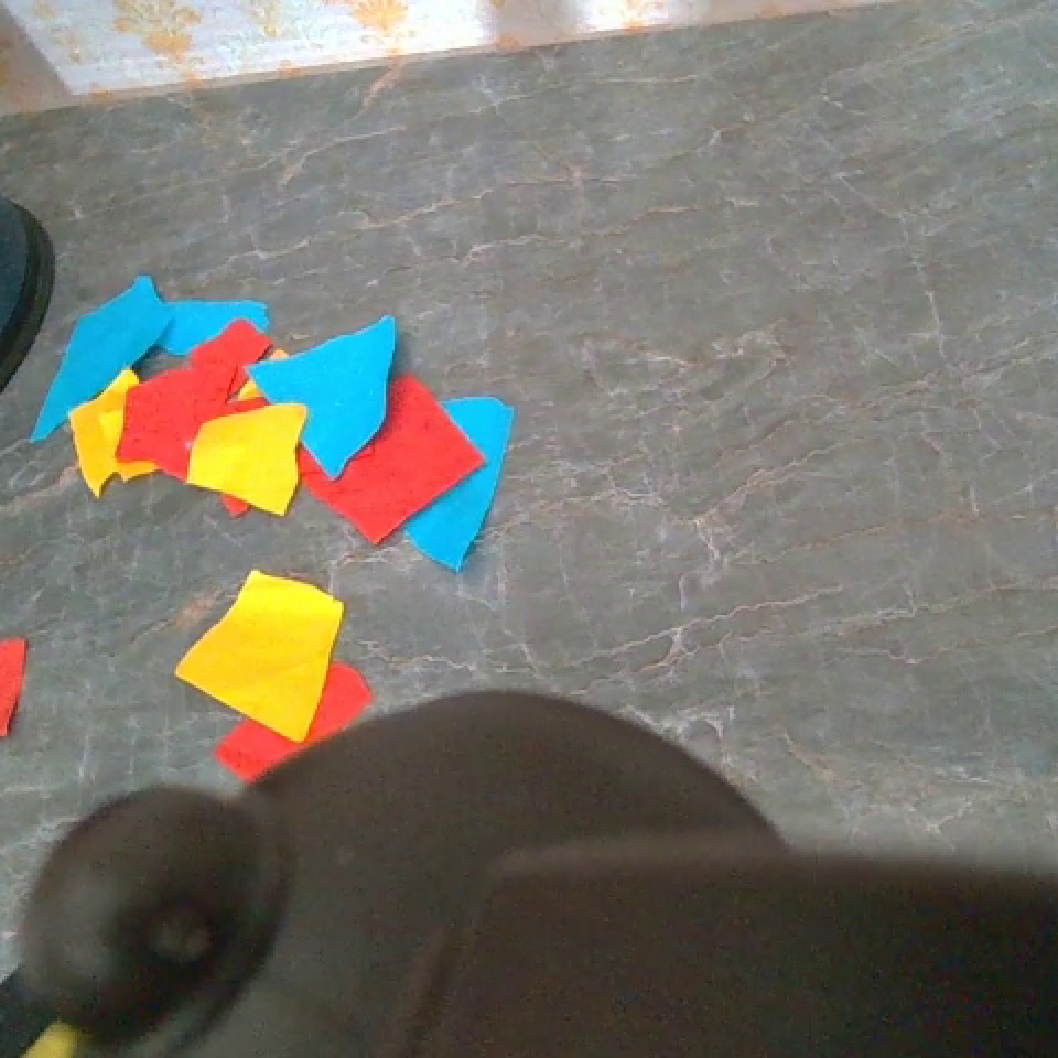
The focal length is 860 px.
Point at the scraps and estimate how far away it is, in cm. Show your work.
Position in the image: (267, 430)
Endpoints: (234, 495), (266, 406)
Size in pixels = √((266 - 234)² + (495 - 406)²) = 95 px
Physical size ≈ 4.3 cm
Distance = focal length × physical size / size in pixels = 860 × 4.3 / 95 = 38.9 cm
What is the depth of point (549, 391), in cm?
36.2
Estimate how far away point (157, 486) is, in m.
0.388
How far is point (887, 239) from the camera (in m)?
0.358
